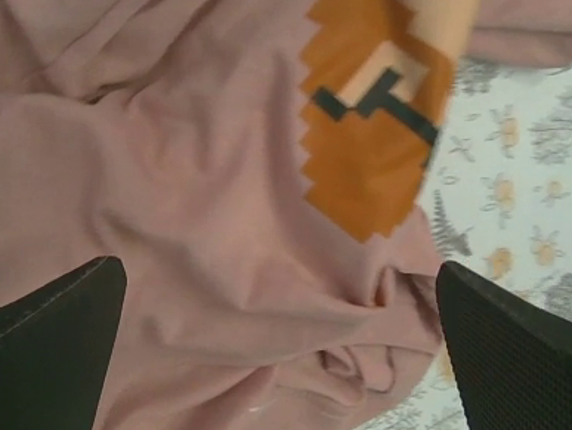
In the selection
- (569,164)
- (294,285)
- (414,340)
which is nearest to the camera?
(294,285)

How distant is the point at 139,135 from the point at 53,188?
3.4cm

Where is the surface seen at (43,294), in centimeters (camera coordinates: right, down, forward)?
(-4.8, 1.6, 11.4)

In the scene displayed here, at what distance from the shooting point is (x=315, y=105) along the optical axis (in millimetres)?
200

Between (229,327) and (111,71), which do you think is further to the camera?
(229,327)

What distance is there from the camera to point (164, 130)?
20.6 centimetres

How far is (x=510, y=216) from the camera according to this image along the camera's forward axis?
0.339 m

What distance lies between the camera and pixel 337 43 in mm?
198

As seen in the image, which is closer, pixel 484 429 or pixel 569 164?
pixel 484 429

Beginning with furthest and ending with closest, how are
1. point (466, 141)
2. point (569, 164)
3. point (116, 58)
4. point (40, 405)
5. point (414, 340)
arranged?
point (569, 164)
point (466, 141)
point (414, 340)
point (116, 58)
point (40, 405)

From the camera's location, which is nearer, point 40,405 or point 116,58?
point 40,405

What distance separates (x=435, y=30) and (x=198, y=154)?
0.301 ft

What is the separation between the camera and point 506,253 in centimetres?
34.4

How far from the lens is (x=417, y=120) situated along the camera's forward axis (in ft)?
0.663

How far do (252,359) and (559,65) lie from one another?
8.61 inches

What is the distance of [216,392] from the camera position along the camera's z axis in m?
0.254

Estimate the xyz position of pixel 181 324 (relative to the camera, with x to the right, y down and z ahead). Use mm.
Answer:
(-41, 43, 230)

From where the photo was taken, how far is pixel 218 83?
0.199 meters

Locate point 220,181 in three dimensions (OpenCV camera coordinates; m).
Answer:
(-0.023, -0.012, 0.206)

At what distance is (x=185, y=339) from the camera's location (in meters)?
0.233

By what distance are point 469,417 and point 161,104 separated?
0.472 ft

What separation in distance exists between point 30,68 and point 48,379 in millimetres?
130

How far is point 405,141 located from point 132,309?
122 mm
